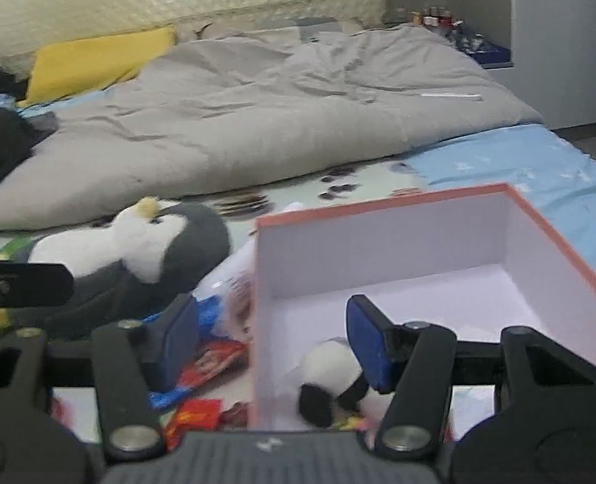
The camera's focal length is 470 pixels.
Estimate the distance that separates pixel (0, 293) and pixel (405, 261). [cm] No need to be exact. 49
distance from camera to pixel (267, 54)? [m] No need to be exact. 1.25
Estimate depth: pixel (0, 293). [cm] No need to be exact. 15
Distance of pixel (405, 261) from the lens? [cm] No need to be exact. 57
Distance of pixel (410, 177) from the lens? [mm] 801
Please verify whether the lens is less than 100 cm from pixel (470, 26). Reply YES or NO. NO
